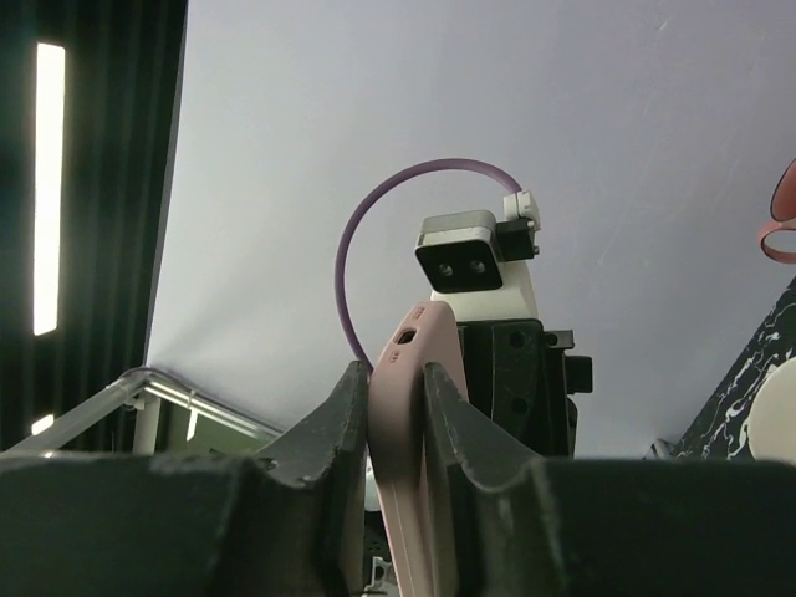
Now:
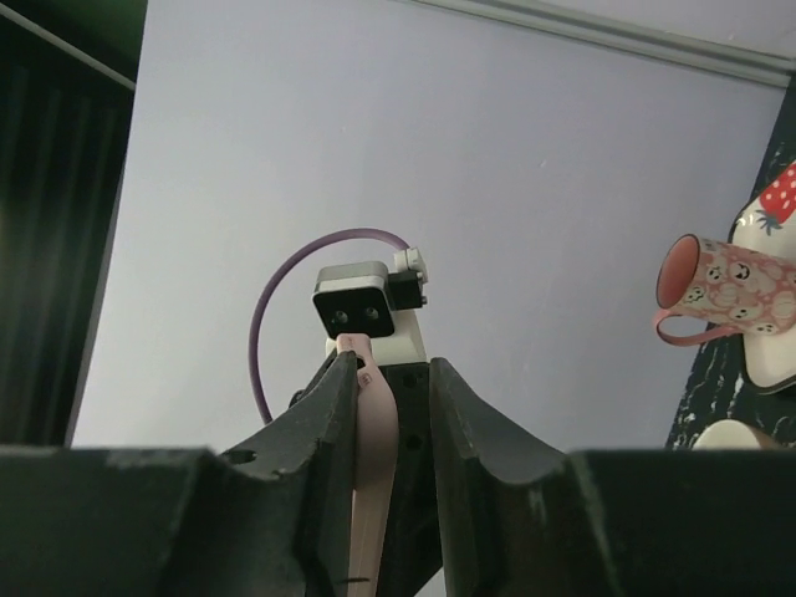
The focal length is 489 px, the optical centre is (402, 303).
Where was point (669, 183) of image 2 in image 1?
out of view
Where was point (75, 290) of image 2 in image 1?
[150, 136]
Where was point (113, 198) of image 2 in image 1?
[180, 37]
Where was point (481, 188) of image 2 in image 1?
[582, 54]
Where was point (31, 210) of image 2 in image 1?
[102, 49]
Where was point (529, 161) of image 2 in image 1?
[647, 21]
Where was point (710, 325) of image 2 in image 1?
out of view
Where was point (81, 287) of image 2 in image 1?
[155, 134]
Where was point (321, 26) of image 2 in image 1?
out of view
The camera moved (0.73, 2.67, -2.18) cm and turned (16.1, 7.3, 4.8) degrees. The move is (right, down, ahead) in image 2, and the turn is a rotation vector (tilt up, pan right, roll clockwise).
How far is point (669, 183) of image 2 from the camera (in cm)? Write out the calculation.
In image 1: out of view, so can't triangulate
Depth by eye: about 69.9 cm
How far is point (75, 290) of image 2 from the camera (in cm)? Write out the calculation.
In image 1: (150, 136)
Lens distortion: small
Without the rotation = (150, 136) rotated by (-16.1, -7.3, -4.8) degrees = (72, 297)
Disparity in y = 297 - 290 = 7 px, too small to triangulate
Depth by eye: about 228.9 cm
